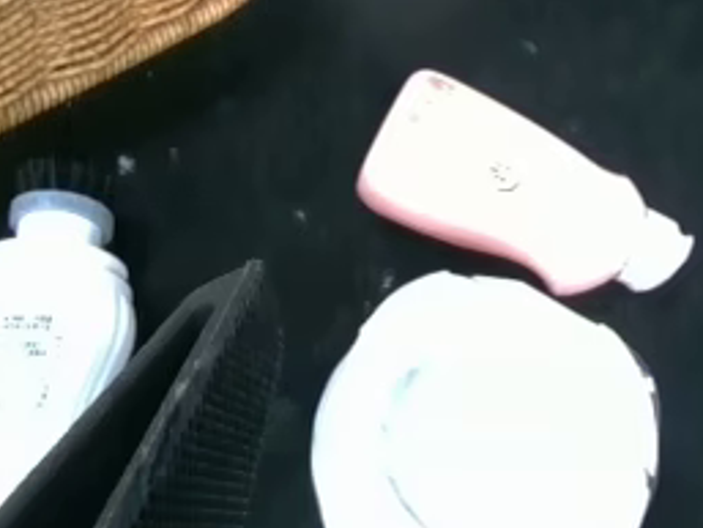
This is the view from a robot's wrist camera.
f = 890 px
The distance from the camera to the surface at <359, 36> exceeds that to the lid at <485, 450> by 0.092 m.
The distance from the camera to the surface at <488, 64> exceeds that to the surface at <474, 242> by 0.050 m.
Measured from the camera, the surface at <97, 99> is 0.313 m away.
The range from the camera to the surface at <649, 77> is 0.353 m.
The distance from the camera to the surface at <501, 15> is 0.355 m.
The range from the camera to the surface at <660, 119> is 0.345 m.
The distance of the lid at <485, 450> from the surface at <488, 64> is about 0.163 m.
